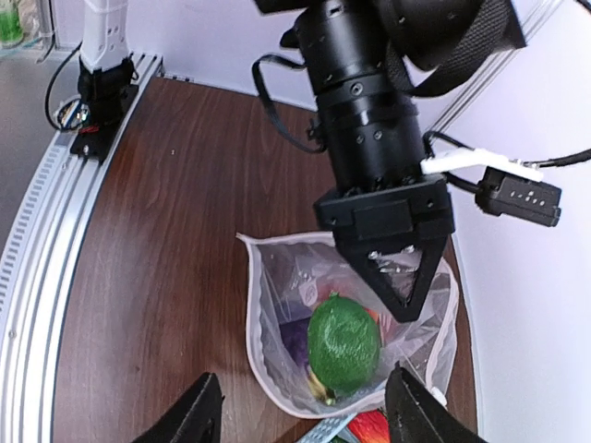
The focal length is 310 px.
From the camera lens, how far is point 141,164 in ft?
1.532

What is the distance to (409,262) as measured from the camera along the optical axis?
0.187 m

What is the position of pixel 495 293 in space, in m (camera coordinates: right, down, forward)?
(0.397, 0.151, 0.540)

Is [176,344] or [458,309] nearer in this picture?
[176,344]

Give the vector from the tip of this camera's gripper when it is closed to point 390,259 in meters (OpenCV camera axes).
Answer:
(0.054, -0.029, 0.097)

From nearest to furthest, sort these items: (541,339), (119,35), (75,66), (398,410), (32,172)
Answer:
1. (398,410)
2. (119,35)
3. (32,172)
4. (541,339)
5. (75,66)

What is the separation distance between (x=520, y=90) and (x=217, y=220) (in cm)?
67.9

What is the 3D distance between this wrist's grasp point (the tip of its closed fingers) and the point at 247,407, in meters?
0.335

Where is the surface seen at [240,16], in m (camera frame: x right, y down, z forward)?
(-0.119, -0.406, 0.528)

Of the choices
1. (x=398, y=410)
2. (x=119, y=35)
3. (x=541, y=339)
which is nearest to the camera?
(x=398, y=410)

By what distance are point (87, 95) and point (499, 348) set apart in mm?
852

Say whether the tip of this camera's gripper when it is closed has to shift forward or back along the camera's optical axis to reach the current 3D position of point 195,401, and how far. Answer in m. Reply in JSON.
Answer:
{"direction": "back", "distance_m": 0.021}

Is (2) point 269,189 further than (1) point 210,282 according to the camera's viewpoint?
Yes

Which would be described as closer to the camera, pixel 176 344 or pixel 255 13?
pixel 176 344

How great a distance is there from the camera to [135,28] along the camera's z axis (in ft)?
1.749

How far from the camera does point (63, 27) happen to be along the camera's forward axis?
18.61 inches

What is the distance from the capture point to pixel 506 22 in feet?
0.298

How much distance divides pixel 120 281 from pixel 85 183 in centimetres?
17.4

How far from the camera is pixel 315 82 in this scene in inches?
6.40

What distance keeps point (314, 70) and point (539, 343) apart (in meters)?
0.578

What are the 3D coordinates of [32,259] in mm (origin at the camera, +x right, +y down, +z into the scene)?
(-380, 57, 330)

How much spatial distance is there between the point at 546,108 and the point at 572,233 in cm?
25.9

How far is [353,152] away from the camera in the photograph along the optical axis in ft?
0.525

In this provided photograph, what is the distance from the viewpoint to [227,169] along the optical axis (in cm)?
52.4

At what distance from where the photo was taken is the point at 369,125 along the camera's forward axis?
15.2 centimetres

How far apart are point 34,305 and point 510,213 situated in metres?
0.516

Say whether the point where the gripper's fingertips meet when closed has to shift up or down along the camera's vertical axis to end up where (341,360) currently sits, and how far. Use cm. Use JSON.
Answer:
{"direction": "down", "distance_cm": 5.7}
